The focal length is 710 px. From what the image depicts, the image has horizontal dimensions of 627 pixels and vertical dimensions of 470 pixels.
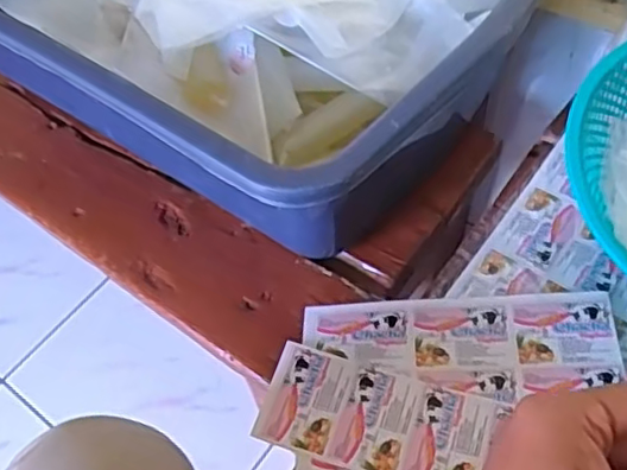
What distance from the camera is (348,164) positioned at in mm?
395

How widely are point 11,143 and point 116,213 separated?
139mm

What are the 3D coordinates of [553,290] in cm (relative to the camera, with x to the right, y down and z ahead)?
(16.7, 3.7, 48.7)

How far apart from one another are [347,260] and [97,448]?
23.3cm

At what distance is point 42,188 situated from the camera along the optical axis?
0.595 metres

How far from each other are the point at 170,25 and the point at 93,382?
19.03 inches

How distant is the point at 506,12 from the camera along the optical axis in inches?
17.46

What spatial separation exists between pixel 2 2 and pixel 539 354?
0.442m

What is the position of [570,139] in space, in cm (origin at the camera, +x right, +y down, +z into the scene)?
(16.2, -6.1, 43.4)

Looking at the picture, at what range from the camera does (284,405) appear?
18.30 inches

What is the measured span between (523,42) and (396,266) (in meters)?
0.250

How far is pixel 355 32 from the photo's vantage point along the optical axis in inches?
19.82

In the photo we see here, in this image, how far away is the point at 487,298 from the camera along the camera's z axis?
0.488m

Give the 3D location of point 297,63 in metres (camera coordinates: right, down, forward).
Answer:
(-0.011, -0.130, 0.520)

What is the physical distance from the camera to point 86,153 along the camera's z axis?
626 mm

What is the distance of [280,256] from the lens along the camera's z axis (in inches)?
21.16

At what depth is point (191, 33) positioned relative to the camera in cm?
49.4

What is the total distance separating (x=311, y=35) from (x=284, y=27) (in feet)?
0.094
